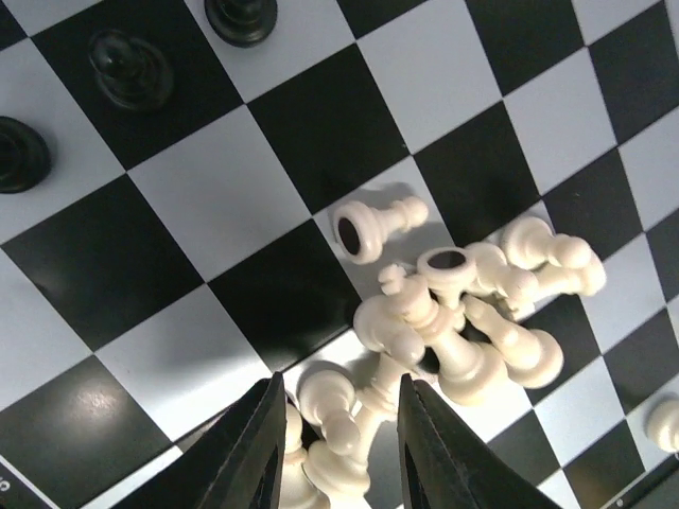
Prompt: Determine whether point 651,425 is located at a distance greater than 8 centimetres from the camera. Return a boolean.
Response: true

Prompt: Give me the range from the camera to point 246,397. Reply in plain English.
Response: The range from the camera to point 246,397 is 7.9 centimetres.

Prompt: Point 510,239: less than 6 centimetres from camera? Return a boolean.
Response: false

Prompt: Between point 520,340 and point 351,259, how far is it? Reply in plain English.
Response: The direct distance between point 351,259 and point 520,340 works out to 5.4 centimetres.

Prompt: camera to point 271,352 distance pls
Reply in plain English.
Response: Point 271,352 appears at a camera distance of 11.2 centimetres.

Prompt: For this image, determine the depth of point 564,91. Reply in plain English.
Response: In camera coordinates, point 564,91 has a depth of 12.1 centimetres.

